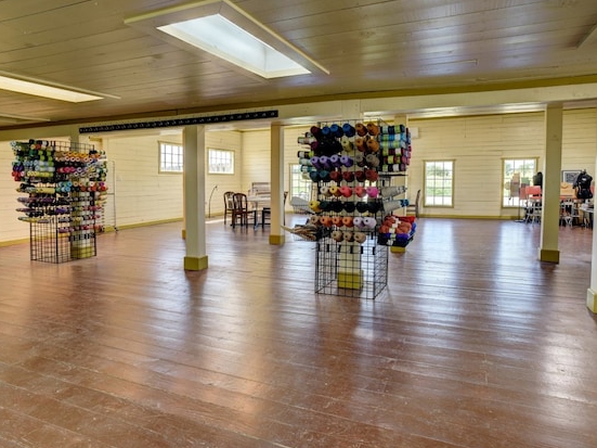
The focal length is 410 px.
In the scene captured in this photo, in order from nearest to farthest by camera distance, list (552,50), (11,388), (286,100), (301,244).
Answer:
(11,388)
(552,50)
(286,100)
(301,244)

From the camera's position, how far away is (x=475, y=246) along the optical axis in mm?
7205

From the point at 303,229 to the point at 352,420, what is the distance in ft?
7.70

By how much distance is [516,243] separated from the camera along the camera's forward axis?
24.8 ft

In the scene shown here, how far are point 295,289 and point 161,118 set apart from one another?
300cm

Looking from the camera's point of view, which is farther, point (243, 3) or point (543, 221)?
point (543, 221)

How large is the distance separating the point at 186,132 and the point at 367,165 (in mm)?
2753

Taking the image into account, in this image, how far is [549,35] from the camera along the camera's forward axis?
2590 mm

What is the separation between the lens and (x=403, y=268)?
5.57m

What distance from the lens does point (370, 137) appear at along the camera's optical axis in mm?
3809

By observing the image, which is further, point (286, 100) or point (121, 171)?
point (121, 171)

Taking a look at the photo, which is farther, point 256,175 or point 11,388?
point 256,175

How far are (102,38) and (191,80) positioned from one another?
118cm

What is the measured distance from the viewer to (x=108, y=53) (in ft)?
10.4

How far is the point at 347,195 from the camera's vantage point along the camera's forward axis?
153 inches

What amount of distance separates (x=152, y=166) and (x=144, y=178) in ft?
1.46

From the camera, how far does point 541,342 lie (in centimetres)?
297

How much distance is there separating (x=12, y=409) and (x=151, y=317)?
1.46m

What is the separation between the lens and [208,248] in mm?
7250

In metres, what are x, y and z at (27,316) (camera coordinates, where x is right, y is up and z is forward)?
(-2.38, -0.81, 3.73)

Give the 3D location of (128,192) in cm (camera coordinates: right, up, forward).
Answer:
(-422, 78, 1042)

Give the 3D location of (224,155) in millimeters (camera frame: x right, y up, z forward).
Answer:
(-2478, 2313, 14025)

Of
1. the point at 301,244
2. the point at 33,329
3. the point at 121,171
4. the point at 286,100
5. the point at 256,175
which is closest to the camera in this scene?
the point at 33,329
